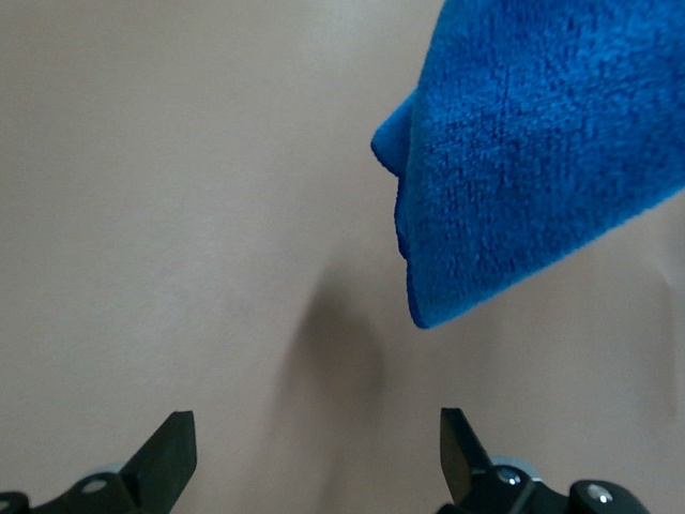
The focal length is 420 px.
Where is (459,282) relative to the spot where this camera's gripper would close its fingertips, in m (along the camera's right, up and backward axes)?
(0.056, 0.054, -0.002)

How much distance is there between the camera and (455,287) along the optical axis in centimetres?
16.8

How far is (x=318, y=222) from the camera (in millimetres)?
376

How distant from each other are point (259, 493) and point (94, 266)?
0.644 ft

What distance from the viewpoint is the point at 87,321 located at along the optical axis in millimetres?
279

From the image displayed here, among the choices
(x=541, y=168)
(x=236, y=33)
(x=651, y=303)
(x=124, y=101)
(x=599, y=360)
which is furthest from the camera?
(x=651, y=303)

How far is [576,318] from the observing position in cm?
45.6

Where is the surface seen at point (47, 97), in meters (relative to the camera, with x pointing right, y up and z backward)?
(-0.233, 0.128, -0.322)

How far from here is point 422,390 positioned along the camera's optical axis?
0.355 meters

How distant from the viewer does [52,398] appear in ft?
0.844

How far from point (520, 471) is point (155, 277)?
0.907 feet

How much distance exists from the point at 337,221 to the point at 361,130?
0.375 feet

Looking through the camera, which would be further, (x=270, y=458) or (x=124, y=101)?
(x=124, y=101)

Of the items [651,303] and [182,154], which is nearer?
[182,154]

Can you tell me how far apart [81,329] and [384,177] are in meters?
0.294

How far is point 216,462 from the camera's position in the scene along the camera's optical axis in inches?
10.97

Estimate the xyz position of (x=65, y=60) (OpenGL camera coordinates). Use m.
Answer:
(-0.230, 0.165, -0.338)

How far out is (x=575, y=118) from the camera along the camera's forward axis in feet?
0.456

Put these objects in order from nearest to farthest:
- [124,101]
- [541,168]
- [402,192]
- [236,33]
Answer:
[541,168] < [402,192] < [124,101] < [236,33]

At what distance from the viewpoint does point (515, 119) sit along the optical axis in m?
0.150

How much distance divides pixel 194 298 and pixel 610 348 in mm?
442

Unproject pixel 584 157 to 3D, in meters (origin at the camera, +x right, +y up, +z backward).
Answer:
(0.080, 0.035, -0.138)

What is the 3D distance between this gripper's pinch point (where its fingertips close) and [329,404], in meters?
0.164

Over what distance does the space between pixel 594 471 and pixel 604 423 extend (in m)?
0.051

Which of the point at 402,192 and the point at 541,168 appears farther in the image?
the point at 402,192

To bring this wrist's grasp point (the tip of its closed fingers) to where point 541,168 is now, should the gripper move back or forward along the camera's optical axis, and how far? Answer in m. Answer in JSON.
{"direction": "back", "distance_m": 0.019}

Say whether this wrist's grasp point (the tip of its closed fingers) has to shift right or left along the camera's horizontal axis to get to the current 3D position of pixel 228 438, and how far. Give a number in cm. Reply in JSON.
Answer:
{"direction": "left", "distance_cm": 7.1}
